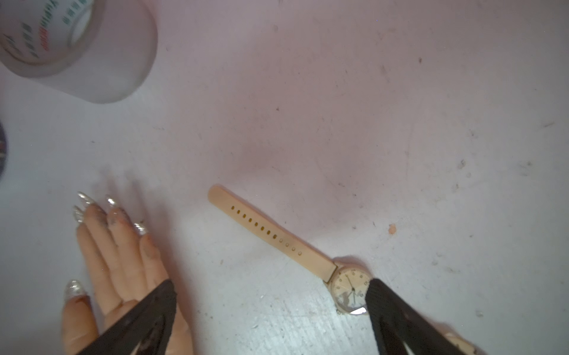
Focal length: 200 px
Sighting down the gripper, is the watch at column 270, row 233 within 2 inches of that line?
Yes.
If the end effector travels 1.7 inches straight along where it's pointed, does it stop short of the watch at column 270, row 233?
Yes.
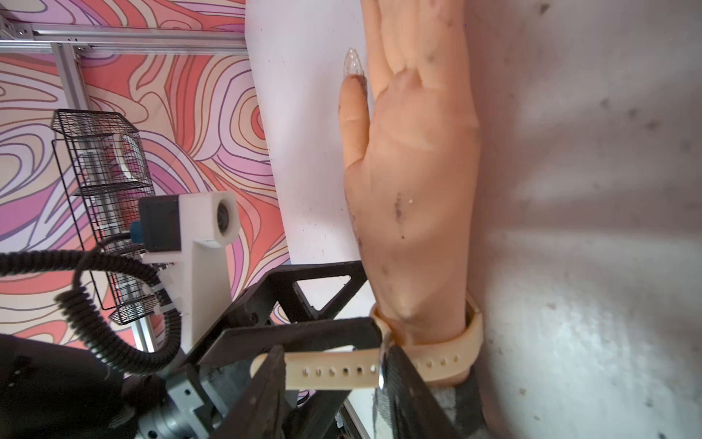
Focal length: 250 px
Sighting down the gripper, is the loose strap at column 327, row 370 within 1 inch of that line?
Yes.
